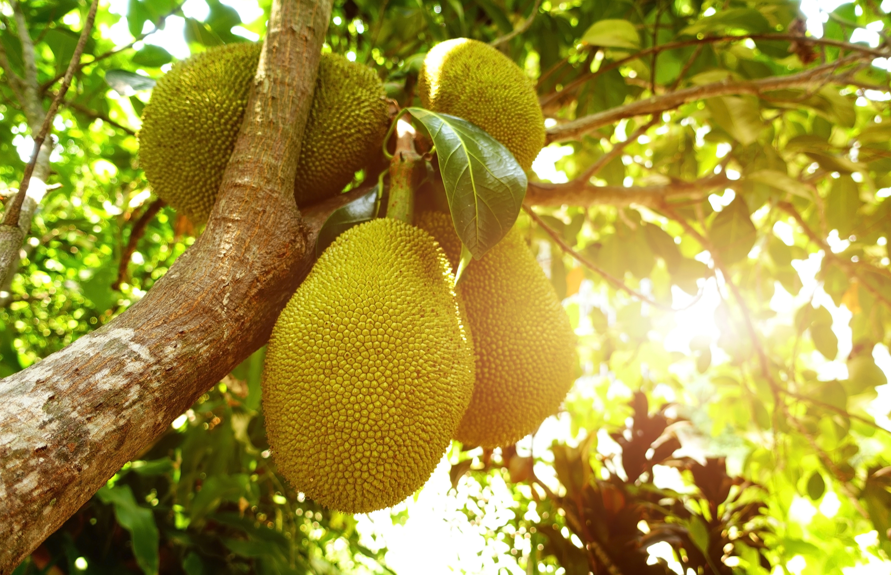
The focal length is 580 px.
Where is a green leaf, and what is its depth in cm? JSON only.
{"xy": [476, 179], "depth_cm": 66.1}
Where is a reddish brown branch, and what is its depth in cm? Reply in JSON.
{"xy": [696, 96], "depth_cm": 104.4}
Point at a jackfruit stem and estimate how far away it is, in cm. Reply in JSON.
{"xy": [405, 175], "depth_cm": 76.0}
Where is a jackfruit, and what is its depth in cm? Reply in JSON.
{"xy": [369, 368], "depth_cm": 59.3}
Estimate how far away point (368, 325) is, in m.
0.610
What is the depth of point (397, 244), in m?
0.687
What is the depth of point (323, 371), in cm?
59.5
